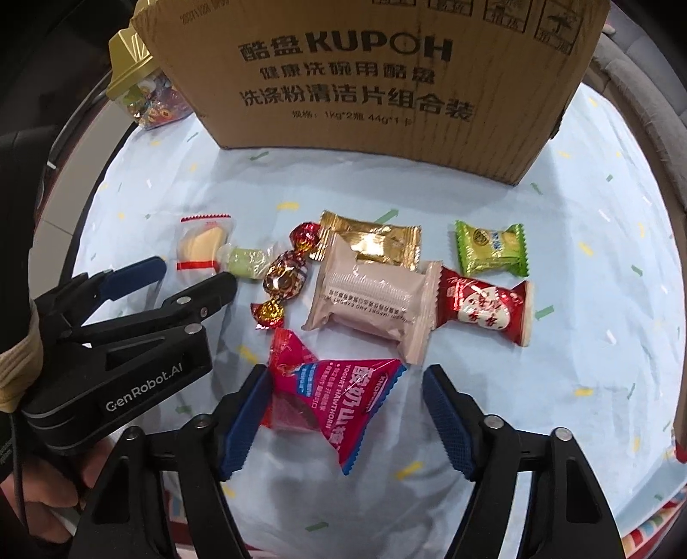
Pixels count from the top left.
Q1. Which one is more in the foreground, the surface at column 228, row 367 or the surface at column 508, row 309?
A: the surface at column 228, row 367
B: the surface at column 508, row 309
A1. B

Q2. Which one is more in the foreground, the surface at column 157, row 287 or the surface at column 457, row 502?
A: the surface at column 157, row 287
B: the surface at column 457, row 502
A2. B

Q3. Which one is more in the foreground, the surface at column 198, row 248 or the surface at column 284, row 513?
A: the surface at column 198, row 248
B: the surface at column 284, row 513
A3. B

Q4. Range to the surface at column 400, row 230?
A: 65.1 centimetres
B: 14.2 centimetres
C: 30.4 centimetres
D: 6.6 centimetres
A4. B

